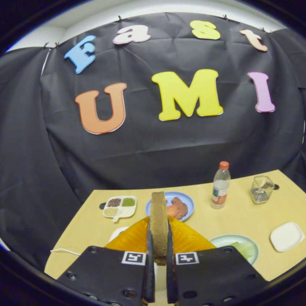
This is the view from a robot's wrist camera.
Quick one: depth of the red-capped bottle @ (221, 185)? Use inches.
17.4 in.
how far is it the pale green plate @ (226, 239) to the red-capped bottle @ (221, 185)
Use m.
0.233 m.
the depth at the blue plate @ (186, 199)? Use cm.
56.9 cm.
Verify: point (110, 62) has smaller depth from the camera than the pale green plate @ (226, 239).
Nope.
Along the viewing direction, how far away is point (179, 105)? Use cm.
69.1 cm.
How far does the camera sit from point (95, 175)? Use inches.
34.0 in.
